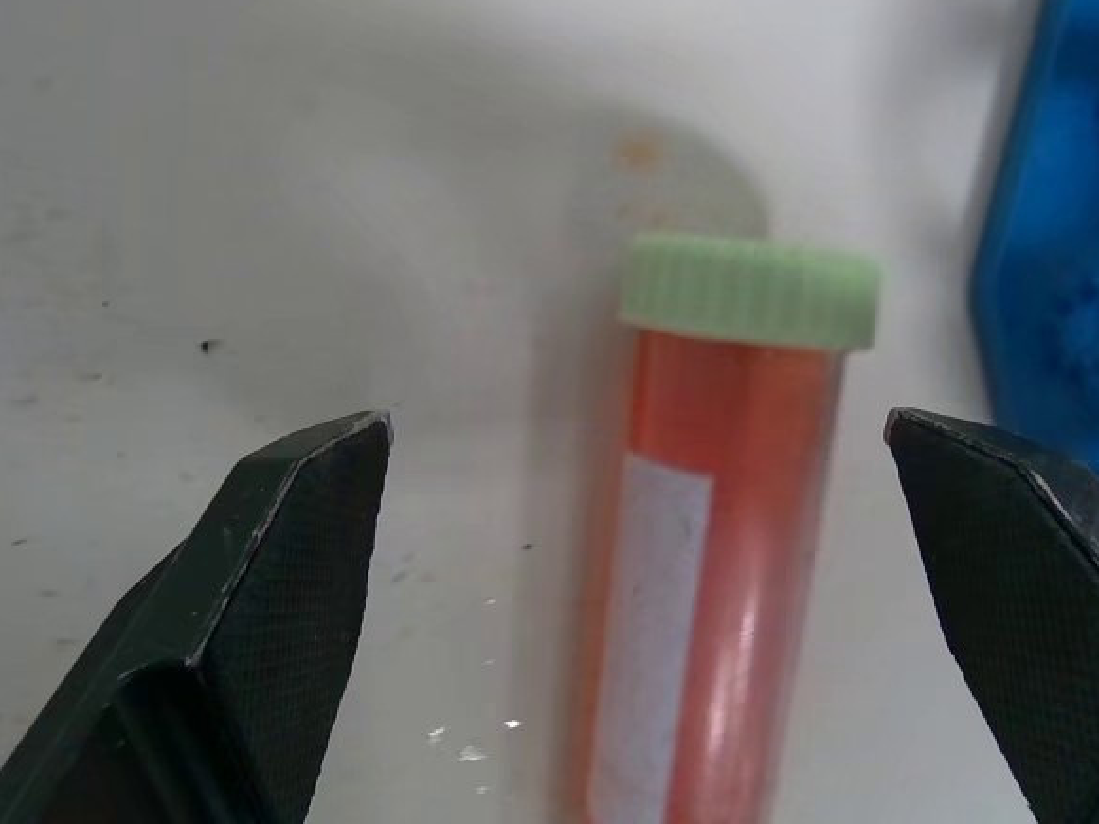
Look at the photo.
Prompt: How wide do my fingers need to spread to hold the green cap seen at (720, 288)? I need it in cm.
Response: 1.3 centimetres

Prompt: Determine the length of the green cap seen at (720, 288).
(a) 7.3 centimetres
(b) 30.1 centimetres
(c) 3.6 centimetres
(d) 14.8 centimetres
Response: (c) 3.6 centimetres

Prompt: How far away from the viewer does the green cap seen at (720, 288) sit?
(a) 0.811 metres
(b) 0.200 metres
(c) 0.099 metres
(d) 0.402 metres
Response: (c) 0.099 metres

